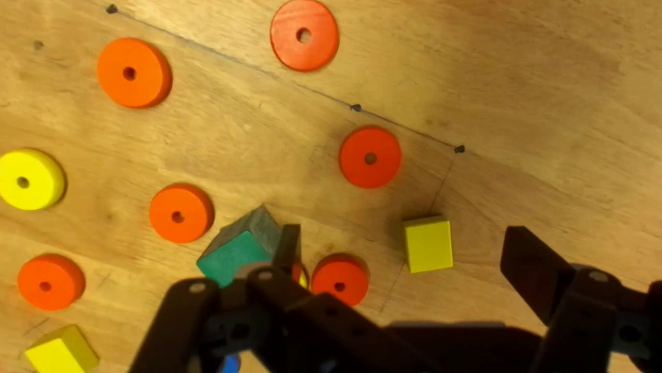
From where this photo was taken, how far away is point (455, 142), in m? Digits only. 0.227
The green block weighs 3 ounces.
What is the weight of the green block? 3 ounces
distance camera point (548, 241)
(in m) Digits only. 0.244
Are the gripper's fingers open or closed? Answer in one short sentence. The gripper's fingers are open.
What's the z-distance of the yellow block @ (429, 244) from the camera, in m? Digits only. 0.230
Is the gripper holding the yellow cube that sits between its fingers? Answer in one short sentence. No, the yellow cube is resting on the wooden surface.
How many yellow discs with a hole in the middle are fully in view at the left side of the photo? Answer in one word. One
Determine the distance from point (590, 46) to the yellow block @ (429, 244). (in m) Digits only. 0.142
